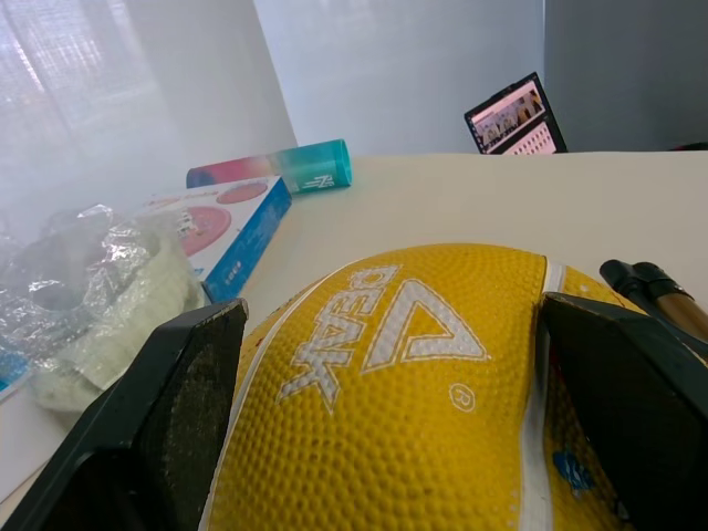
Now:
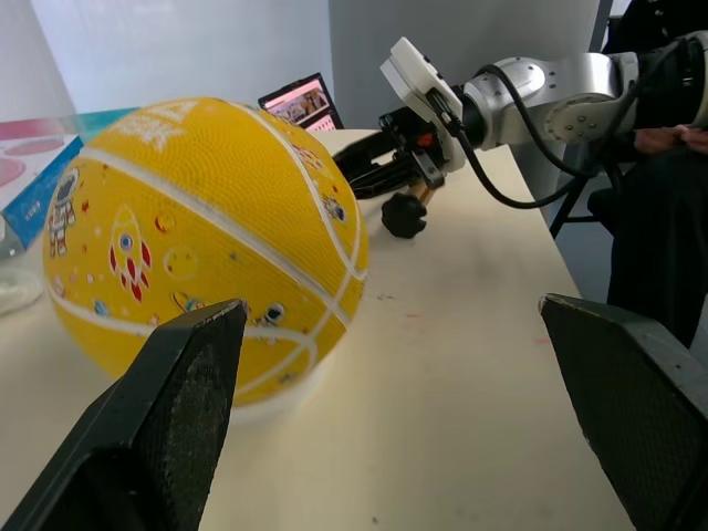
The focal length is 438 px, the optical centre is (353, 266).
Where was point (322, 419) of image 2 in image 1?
out of view
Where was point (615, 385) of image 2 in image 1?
on the gripper
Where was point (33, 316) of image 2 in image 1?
hidden
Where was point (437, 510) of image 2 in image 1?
out of view
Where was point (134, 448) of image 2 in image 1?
on the gripper
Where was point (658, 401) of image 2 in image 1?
on the gripper
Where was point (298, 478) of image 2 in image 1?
out of view
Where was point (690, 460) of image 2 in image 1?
on the gripper
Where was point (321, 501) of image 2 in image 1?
out of view
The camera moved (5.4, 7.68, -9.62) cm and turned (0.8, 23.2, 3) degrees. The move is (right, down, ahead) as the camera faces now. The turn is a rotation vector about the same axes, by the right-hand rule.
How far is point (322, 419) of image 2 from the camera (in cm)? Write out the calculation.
In image 1: out of view, so can't triangulate
Estimated depth ≈ 24.4 cm
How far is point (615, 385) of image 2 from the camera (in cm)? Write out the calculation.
In image 1: it moves with the camera, so can't triangulate
Estimated depth ≈ 7.4 cm
